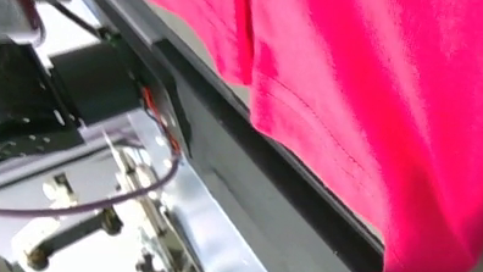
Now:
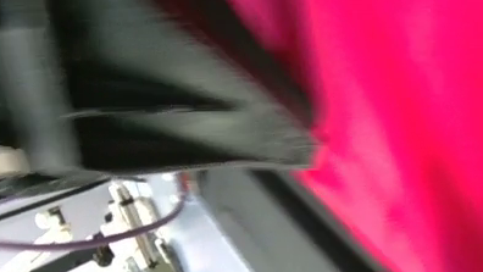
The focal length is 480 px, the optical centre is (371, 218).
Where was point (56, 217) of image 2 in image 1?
[64, 187]
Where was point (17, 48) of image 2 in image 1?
out of view
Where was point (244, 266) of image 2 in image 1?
[235, 229]
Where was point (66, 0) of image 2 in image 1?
out of view
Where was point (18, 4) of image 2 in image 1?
out of view
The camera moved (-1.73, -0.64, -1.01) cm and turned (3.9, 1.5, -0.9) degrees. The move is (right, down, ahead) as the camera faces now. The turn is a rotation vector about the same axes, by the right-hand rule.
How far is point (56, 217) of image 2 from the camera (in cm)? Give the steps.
Match in image 1: (64, 187)
Lens distortion: too large to triangulate
Depth by eye ≈ 118.8 cm
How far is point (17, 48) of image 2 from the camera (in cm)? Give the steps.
Match in image 1: out of view, so can't triangulate
Depth by eye ≈ 11.8 cm
